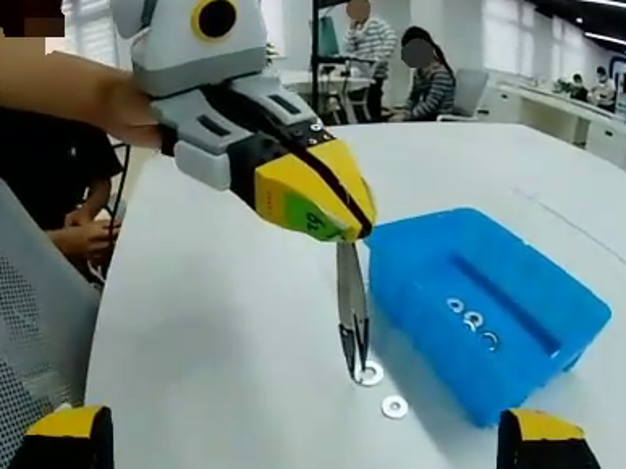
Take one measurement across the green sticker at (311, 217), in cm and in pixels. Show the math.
Real span ≈ 2.6 cm
Edge pixels: (285, 207), (342, 231)
Span in the image = √((342 − 285)² + (231 − 207)²) = 62 px
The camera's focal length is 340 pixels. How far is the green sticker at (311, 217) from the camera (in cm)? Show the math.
Depth = focal length × real span / span in the image = 340 × 2.6 / 62 = 14.3 cm
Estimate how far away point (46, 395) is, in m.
0.228
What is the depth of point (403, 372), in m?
0.208
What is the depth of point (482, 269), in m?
0.282
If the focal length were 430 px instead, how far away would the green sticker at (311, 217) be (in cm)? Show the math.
Depth = focal length × real span / span in the image = 430 × 2.6 / 62 = 18.0 cm
